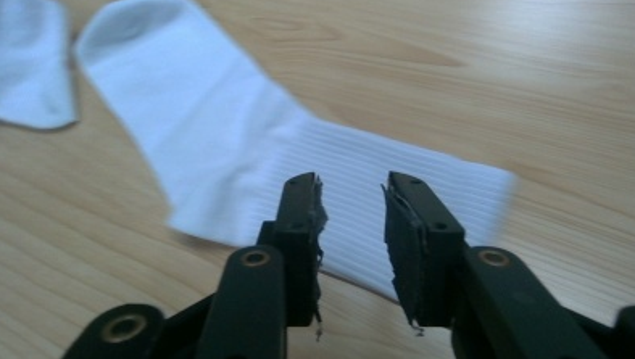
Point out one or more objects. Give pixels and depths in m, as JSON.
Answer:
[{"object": "long sock", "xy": [303, 158], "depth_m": 0.183}]

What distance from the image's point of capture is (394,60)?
0.202m

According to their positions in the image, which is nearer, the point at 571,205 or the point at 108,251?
the point at 571,205

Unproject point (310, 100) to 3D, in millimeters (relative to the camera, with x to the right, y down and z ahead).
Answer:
(-4, -44, 197)

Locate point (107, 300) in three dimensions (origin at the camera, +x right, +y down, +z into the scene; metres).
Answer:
(-0.099, 0.057, 0.165)

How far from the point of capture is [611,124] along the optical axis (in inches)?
6.62

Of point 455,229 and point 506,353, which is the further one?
point 455,229

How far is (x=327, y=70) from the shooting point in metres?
0.205

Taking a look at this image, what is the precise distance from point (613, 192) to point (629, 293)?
1.75 inches

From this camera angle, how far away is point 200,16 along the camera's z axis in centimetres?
23.9

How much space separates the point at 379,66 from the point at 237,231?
121mm

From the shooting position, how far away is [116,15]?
250 mm

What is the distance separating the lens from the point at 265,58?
8.47 inches

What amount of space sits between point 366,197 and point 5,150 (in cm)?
21.7

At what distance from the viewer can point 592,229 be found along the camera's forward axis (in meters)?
0.150

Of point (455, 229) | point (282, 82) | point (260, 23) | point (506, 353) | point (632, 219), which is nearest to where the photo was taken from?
point (506, 353)

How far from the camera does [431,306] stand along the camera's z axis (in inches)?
3.06
